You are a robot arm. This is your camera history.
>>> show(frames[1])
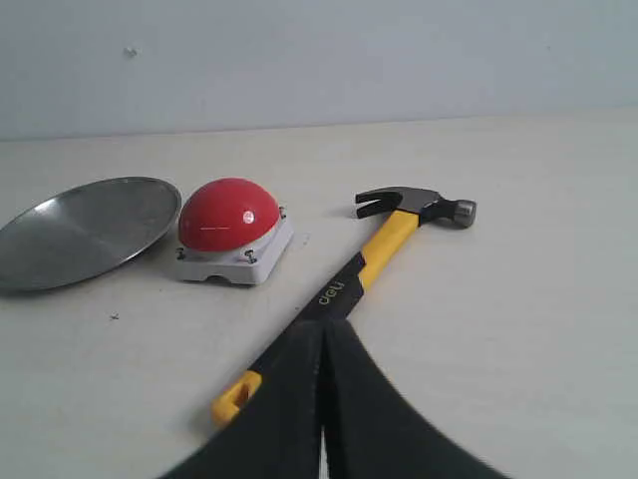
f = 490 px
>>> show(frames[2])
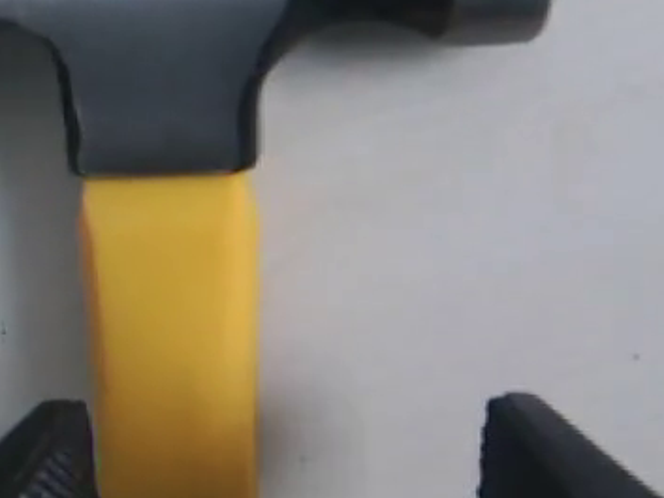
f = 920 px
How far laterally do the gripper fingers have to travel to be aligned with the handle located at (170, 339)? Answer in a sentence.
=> Laterally, the handle located at (170, 339) lies away from the gripper tips by 15 millimetres left.
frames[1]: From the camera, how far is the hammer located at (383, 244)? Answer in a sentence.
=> The hammer located at (383, 244) has a depth from the camera of 417 millimetres.
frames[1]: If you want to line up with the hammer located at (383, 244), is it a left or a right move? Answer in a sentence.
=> The hammer located at (383, 244) is positioned to the gripper's right.
